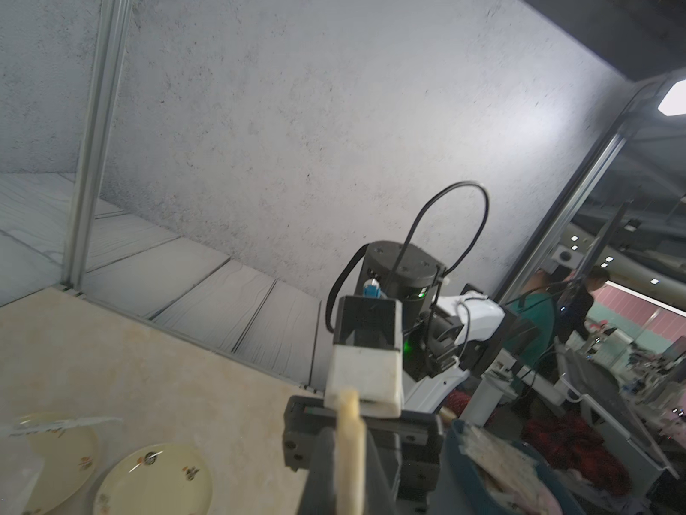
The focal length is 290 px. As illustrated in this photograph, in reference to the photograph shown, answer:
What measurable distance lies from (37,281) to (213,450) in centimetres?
51.9

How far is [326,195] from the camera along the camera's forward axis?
0.678 metres

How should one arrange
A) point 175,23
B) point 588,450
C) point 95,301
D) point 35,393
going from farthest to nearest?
point 588,450, point 95,301, point 175,23, point 35,393

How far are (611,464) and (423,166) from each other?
4.324 feet

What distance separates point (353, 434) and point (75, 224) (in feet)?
2.720

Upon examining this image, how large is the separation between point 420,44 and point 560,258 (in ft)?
1.742

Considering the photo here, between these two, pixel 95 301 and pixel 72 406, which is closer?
pixel 72 406

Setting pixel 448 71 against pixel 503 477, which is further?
pixel 503 477

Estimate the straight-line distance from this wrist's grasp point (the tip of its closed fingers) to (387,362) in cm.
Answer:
3.7

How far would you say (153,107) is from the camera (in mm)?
614

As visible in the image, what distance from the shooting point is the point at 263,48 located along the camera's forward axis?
1.942 ft

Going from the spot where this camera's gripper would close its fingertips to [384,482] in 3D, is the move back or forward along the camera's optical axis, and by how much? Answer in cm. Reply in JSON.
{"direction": "back", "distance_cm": 2.5}

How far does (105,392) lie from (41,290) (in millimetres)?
318

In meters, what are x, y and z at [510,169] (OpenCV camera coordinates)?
(0.380, -0.184, 0.671)

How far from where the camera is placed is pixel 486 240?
2.361 feet

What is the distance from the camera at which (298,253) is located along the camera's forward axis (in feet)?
2.353

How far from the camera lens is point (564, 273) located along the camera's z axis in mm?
662

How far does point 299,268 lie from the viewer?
728 mm

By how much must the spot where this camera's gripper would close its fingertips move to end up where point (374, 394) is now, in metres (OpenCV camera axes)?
(0.015, -0.004, 0.021)

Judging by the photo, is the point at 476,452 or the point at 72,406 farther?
the point at 476,452

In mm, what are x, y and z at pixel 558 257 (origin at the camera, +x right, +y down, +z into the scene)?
(497, 2, 676)

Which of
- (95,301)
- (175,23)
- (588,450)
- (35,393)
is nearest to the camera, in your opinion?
(35,393)

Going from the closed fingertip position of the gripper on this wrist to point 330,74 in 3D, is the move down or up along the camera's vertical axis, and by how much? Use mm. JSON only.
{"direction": "up", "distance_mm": 405}

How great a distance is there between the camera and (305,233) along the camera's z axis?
0.702 m

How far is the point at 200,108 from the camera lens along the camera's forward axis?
618mm

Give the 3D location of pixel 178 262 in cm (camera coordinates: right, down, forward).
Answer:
(-41.4, 1.4, 71.1)

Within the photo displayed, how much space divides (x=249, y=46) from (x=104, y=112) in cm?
32.2
